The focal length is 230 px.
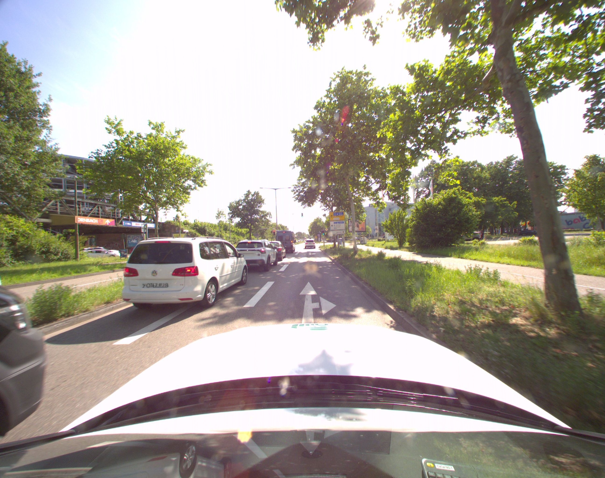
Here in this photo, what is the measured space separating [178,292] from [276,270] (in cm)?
684

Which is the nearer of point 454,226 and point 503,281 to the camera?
point 503,281

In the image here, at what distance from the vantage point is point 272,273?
10.4 metres

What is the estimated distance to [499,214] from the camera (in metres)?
42.8

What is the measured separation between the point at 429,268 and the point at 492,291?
3120mm

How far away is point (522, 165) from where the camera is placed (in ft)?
11.2

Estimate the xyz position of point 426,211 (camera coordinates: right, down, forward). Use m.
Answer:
(10.31, -2.22, 19.43)

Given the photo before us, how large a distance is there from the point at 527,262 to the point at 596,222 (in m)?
10.3

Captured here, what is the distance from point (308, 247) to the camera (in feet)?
127

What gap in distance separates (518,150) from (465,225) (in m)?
17.0

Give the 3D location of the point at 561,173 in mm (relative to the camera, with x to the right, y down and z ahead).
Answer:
(66816, -16637, 59363)

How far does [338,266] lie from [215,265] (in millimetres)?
8113

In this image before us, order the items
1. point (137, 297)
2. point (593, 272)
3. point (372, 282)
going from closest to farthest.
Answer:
1. point (137, 297)
2. point (372, 282)
3. point (593, 272)

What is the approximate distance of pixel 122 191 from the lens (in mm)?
19022

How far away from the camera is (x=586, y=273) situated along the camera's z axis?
785cm

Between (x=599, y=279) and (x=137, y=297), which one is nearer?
(x=137, y=297)

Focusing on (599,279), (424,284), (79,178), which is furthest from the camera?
(79,178)

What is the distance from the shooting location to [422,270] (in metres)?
7.92

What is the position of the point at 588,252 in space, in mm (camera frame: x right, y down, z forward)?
(11316, 574, 9086)

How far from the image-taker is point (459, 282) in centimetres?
554

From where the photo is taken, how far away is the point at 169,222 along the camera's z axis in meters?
51.9

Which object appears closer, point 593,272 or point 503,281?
point 503,281

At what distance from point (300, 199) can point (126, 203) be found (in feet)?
61.6
